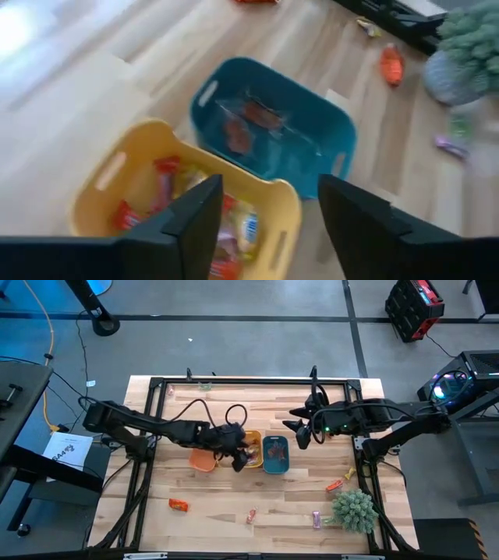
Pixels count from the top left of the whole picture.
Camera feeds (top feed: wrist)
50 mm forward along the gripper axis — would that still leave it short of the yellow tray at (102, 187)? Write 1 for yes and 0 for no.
1
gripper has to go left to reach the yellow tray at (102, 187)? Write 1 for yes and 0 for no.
1
